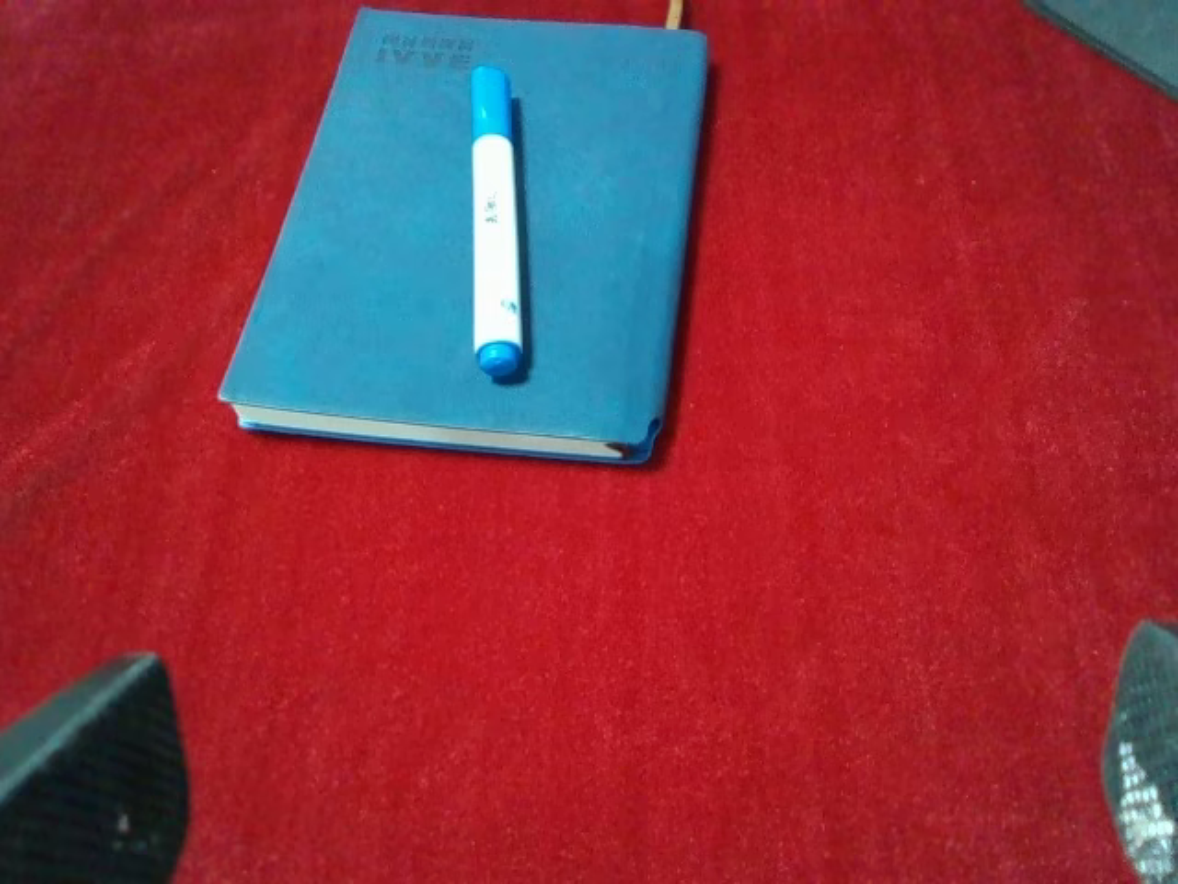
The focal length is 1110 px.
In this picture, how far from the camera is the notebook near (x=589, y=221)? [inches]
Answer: The depth is 16.6 inches.
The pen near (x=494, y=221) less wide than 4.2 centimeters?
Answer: yes
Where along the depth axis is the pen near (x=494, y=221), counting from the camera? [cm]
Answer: Depth: 40.5 centimeters.
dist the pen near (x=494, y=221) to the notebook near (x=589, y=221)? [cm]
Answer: Around 3.9 centimeters.
